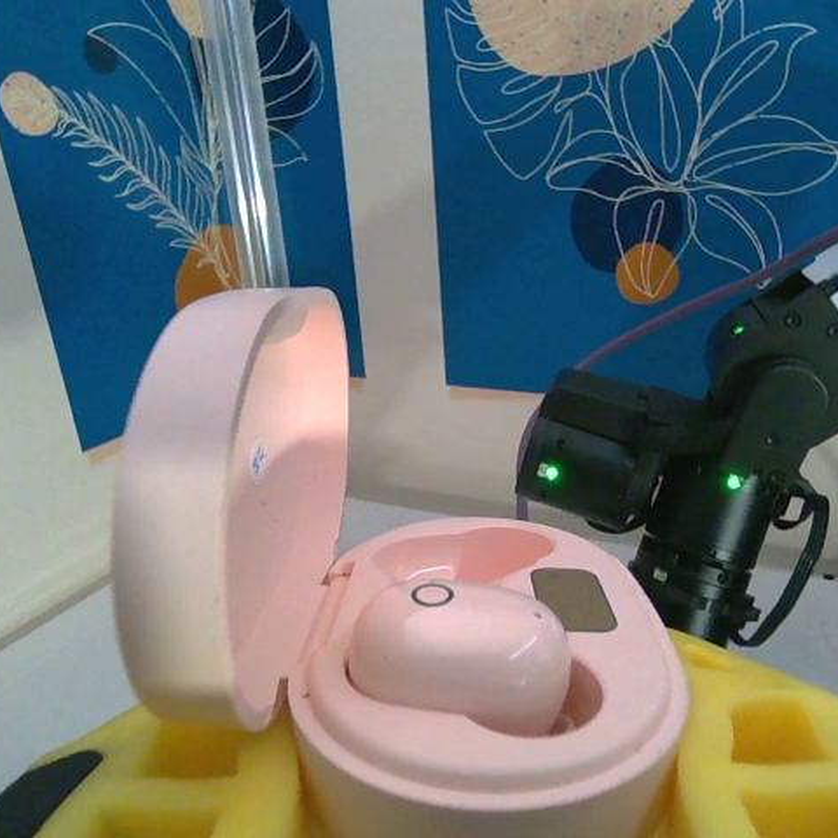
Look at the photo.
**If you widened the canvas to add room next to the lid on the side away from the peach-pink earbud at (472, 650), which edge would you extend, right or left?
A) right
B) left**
B

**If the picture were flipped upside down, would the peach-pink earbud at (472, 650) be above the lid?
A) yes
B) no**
A

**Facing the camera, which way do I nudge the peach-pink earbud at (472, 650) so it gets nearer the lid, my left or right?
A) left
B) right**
B

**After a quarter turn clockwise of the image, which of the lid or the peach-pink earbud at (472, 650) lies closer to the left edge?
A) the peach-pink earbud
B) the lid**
A

